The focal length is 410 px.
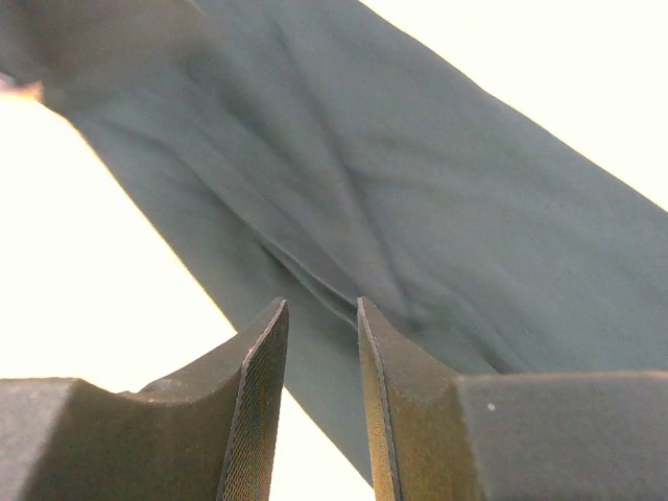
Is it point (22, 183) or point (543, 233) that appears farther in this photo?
point (22, 183)

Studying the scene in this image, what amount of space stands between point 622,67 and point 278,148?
0.630 ft

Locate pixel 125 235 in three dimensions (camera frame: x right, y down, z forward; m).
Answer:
(-0.146, -0.013, 0.284)

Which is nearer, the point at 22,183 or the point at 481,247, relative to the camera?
the point at 481,247

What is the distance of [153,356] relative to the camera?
10.90 inches

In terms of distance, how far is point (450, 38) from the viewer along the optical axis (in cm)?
23.5

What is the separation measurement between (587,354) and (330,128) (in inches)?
7.47

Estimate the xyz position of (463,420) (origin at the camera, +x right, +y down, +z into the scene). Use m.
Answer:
(0.011, 0.014, 0.035)

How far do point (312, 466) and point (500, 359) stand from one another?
129 millimetres

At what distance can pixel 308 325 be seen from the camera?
0.231 metres

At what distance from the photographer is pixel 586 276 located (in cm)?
21.6

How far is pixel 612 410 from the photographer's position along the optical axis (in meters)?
0.032

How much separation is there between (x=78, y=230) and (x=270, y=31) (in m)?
0.193

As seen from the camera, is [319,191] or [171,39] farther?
[171,39]

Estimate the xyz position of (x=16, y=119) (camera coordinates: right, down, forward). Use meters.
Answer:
(-0.243, -0.102, 0.310)

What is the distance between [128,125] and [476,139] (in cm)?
23.2

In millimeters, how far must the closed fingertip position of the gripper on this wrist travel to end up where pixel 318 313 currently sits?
82

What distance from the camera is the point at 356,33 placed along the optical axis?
248 millimetres

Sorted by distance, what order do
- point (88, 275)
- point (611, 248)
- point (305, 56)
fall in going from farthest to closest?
point (88, 275)
point (305, 56)
point (611, 248)

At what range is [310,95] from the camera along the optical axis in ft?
0.834

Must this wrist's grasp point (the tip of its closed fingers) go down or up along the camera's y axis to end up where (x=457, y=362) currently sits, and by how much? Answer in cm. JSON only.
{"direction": "down", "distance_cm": 4.1}

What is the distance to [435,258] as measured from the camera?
0.233 meters

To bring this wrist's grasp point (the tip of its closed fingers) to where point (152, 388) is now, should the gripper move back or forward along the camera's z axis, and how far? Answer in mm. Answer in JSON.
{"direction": "back", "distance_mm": 76}

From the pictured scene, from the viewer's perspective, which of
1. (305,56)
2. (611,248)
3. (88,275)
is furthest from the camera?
(88,275)

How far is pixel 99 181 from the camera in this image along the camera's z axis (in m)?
0.291

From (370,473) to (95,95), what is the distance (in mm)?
310

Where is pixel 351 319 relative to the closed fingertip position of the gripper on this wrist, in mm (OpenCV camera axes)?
(14, 18, 80)
